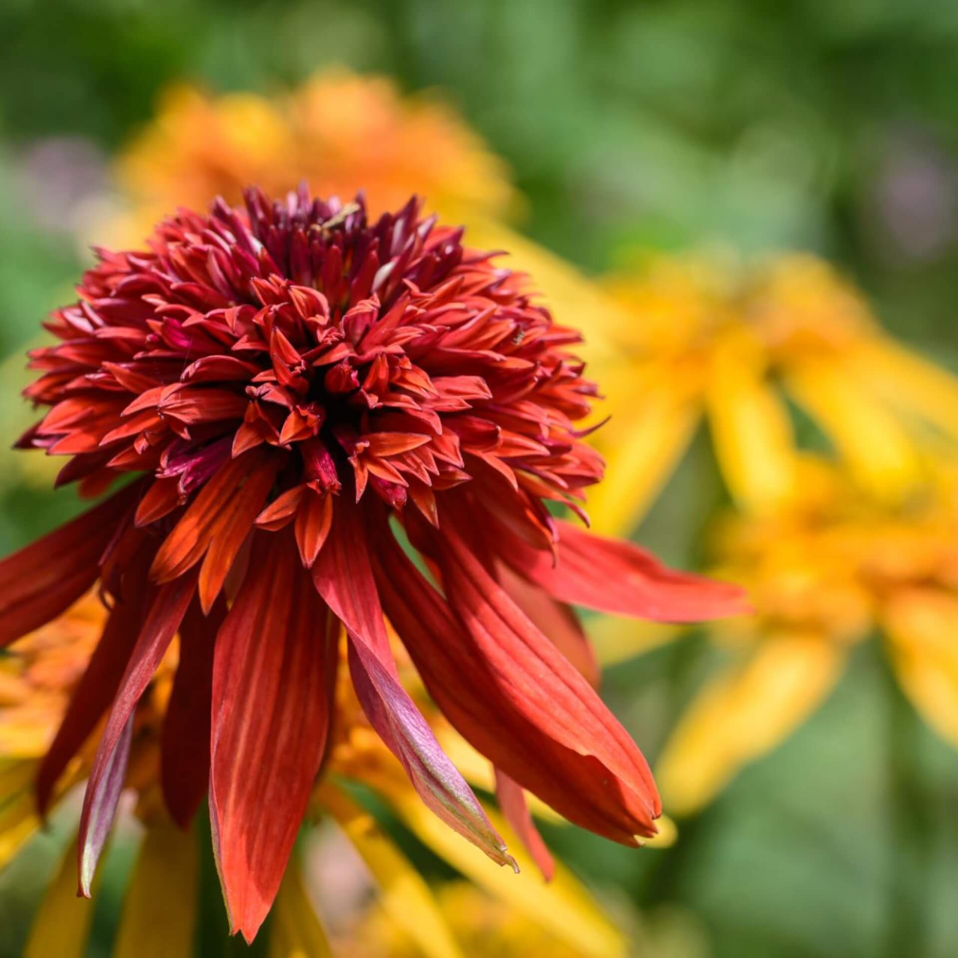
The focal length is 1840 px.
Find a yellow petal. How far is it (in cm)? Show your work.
Position in the image: (745, 717)
Edges: (663, 793), (826, 640)
Size in pixels = √((826 − 663)² + (793 − 640)²) = 224 px
True size ≈ 3.1 cm
Distance from the camera = focal length × true size / size in pixels = 1840 × 3.1 / 224 = 25.5 cm
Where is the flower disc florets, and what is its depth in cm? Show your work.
Position in the image: (313, 367)
Edges: (36, 353), (591, 391)
Size in pixels = √((591 − 36)² + (391 − 353)²) = 556 px
True size ≈ 4.9 cm
Distance from the camera = focal length × true size / size in pixels = 1840 × 4.9 / 556 = 16.2 cm
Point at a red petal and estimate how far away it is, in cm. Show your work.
Position in the image: (267, 725)
Edges: (247, 941), (285, 536)
Size in pixels = √((285 − 247)² + (941 − 536)²) = 407 px
True size ≈ 3.4 cm
Distance from the camera = focal length × true size / size in pixels = 1840 × 3.4 / 407 = 15.4 cm
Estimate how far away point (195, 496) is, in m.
0.159
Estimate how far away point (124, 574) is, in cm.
16.2
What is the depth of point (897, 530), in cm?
27.8
